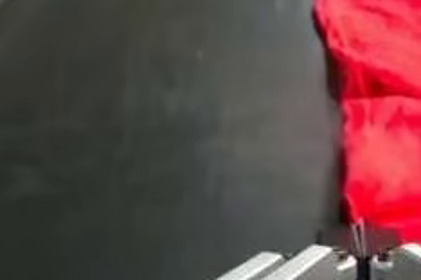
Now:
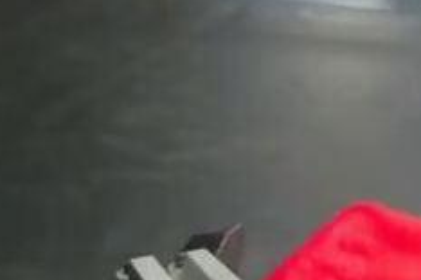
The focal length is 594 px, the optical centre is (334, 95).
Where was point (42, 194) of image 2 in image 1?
out of view
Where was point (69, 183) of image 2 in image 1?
out of view
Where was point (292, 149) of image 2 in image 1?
out of view
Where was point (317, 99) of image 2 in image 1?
out of view
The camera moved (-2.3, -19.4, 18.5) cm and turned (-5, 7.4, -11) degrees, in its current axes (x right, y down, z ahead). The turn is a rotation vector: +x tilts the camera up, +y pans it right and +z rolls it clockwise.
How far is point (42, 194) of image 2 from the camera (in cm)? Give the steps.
In image 1: out of view, so can't triangulate
Depth ≈ 27.0 cm
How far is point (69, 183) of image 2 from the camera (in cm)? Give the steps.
In image 1: out of view, so can't triangulate
Depth ≈ 27.7 cm
